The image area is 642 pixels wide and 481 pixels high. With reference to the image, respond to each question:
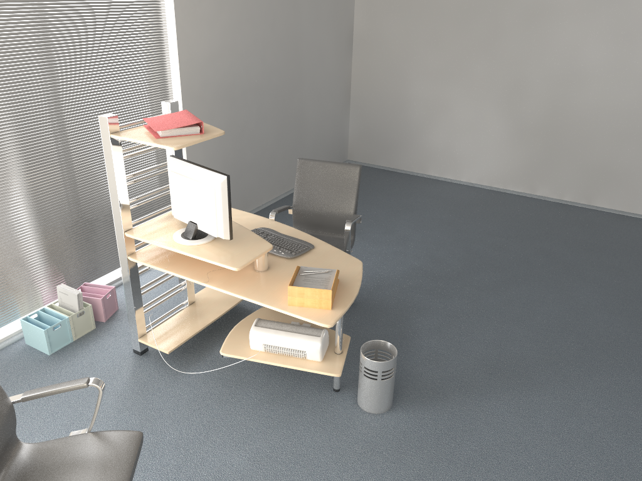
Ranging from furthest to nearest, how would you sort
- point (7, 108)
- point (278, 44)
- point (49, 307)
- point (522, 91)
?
point (522, 91)
point (278, 44)
point (49, 307)
point (7, 108)

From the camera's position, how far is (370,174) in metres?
7.14

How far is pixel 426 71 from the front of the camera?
6624 mm

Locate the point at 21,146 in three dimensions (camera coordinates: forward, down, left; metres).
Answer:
(3.57, -0.61, 1.92)

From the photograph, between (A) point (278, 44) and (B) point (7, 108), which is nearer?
(B) point (7, 108)

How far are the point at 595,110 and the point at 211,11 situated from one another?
405 cm

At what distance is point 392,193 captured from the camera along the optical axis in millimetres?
6510

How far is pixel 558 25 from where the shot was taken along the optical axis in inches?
227

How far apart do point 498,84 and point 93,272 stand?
4.70 meters

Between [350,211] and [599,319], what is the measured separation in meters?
2.04

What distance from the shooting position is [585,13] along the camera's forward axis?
5.61 meters

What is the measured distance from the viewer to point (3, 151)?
3.47 meters

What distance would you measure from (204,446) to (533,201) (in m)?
4.84

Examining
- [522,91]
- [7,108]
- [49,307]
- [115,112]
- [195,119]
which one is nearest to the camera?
[195,119]

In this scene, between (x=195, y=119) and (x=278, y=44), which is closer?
(x=195, y=119)

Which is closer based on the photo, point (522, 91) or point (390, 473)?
point (390, 473)

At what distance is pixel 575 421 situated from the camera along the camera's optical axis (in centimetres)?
318

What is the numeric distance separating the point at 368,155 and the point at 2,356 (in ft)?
16.5

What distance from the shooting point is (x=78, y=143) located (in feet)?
12.9

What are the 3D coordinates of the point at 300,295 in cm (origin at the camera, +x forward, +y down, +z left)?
(282, 28, 10)

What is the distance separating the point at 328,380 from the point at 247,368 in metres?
0.53

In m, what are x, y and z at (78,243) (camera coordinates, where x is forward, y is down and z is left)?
(4.13, 0.02, 1.80)

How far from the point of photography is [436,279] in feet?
15.3
